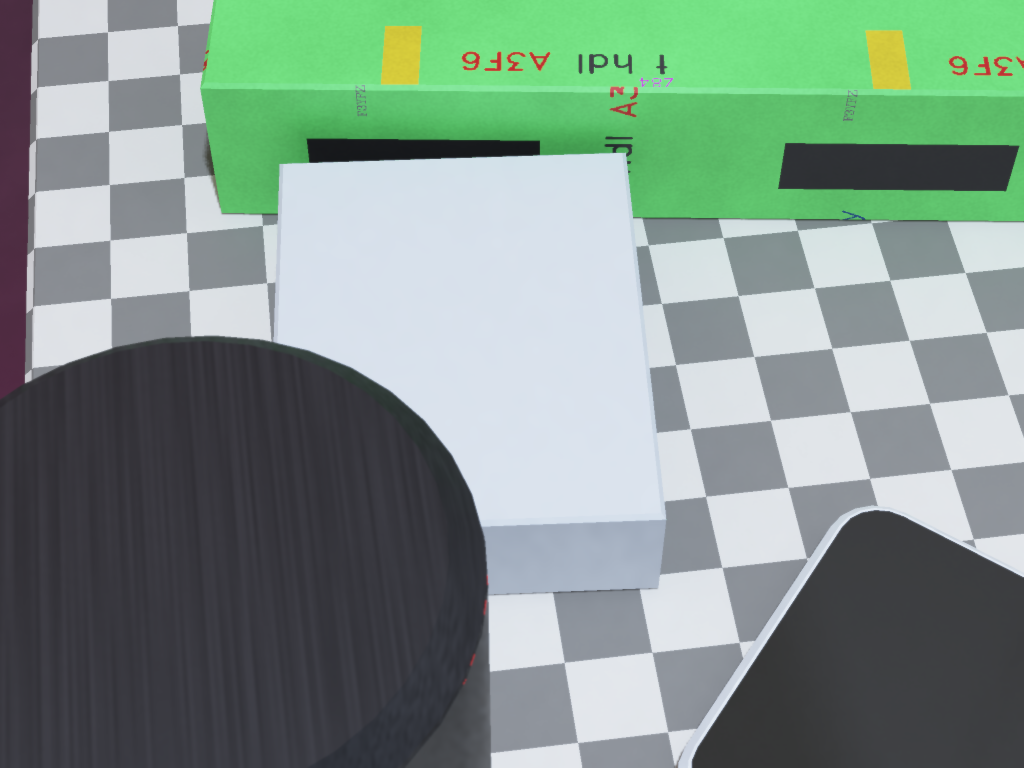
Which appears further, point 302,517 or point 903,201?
point 903,201

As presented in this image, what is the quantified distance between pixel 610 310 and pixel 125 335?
96 mm

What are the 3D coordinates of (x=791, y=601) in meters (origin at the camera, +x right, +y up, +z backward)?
(0.048, -0.037, -0.338)

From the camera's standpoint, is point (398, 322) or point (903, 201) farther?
point (903, 201)

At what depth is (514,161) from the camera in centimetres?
37.9

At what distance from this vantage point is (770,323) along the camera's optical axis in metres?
0.39

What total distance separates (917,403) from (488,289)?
84 millimetres

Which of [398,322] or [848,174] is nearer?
[398,322]

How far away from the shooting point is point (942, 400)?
0.37m

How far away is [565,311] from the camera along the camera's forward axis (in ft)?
1.17

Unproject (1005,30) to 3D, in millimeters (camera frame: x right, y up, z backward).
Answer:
(95, 68, -382)

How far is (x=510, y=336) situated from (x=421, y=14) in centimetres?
7.3

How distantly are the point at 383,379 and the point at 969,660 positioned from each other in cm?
11.1

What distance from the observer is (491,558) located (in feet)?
1.11

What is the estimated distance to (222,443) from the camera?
218 mm

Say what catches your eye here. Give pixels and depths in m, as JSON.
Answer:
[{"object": "box", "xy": [495, 342], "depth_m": 0.352}]

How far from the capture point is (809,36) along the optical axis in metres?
0.38

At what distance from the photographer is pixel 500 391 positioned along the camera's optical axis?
34.6cm
